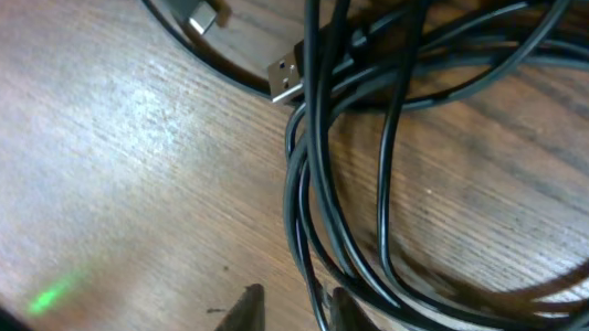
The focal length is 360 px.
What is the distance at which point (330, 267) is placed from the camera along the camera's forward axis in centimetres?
12.6

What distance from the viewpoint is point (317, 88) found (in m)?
0.097

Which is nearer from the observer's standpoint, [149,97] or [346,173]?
[346,173]

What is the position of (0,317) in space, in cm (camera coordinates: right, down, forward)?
(-26.1, 13.5, 31.8)

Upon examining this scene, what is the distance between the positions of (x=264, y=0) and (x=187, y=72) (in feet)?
0.134

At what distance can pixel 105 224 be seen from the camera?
0.195m

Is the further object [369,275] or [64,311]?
[64,311]

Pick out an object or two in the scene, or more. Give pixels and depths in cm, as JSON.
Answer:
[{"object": "silver USB plug", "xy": [285, 78], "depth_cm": 11.2}]

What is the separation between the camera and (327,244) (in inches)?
5.23

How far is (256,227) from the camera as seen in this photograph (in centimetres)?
14.9

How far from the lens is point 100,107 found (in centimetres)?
16.0

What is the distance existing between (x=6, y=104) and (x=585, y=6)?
243 mm

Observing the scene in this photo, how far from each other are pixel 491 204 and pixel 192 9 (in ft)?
0.360

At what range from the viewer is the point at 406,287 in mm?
122

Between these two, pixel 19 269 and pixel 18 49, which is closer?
pixel 18 49

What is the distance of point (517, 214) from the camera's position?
0.336 feet

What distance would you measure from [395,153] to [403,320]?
0.058 meters

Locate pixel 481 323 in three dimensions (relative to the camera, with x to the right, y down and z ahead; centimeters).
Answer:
(6.2, 5.3, 11.6)
